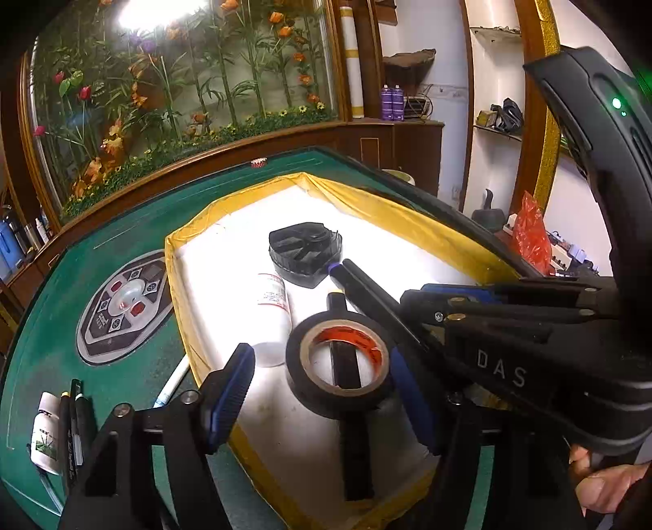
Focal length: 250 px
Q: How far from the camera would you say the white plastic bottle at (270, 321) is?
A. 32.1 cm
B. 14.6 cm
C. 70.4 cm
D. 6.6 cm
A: B
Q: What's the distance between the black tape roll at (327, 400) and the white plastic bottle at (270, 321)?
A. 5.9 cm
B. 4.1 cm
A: A
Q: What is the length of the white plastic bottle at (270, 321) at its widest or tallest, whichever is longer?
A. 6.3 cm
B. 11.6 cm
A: A
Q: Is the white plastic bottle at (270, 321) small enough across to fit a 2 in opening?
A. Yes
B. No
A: A
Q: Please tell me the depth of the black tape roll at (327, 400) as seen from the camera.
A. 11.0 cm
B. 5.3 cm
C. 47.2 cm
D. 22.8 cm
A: A
